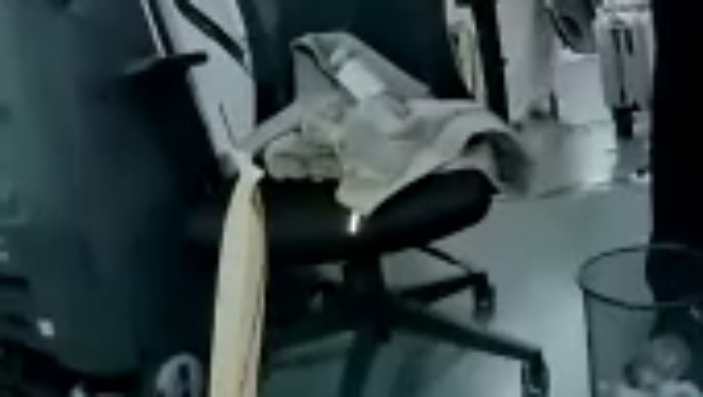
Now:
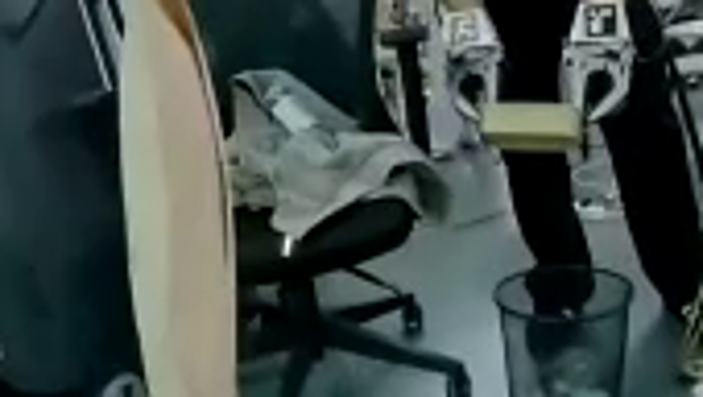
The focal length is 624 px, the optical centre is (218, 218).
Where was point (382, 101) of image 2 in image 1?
[455, 65]
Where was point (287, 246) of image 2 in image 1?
[354, 221]
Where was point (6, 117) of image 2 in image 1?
[55, 87]
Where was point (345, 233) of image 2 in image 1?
[418, 208]
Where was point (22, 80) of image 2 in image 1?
[71, 48]
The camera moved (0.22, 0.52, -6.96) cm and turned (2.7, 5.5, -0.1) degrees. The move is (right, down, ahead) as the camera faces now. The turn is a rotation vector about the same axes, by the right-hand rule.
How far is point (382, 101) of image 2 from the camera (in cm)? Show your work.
Same point in image 1: (455, 65)
Lens distortion: too large to triangulate
Depth ≈ 128.0 cm
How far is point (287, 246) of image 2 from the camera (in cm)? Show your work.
Same point in image 1: (354, 221)
Lens distortion: small
Corrected for the turn = (354, 221) rotated by (-2.7, -5.5, 0.1) degrees = (292, 250)
Shift in x = 292 - 287 = 5 px, too small to triangulate
Depth ≈ 98.1 cm
